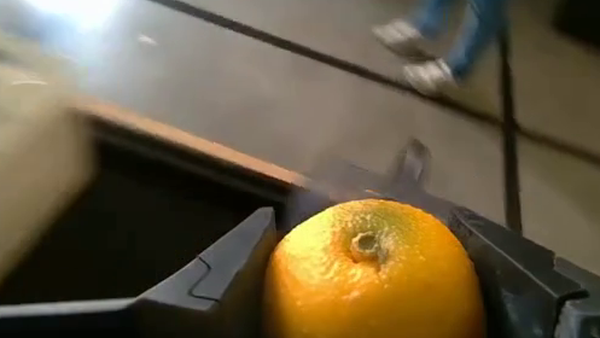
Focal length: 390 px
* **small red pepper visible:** NO
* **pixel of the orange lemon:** (x=374, y=289)
